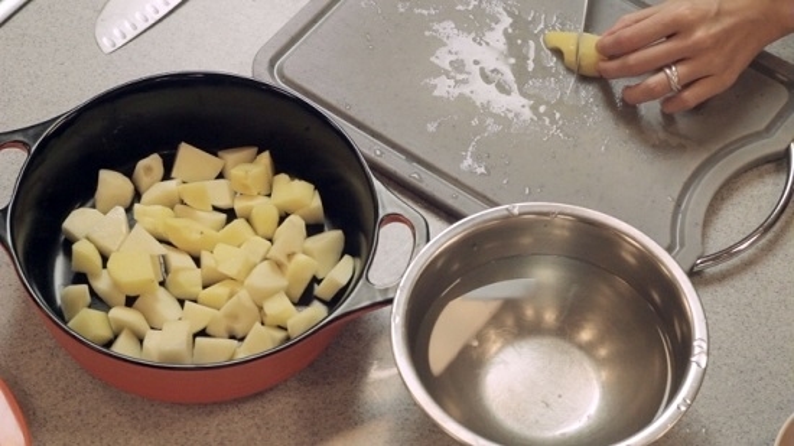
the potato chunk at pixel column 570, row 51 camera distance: 107.8 cm
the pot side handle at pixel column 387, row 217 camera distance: 89.7 cm
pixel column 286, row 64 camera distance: 107.4 cm
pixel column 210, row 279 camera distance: 92.1 cm
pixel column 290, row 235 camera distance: 93.3 cm
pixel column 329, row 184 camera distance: 98.1 cm
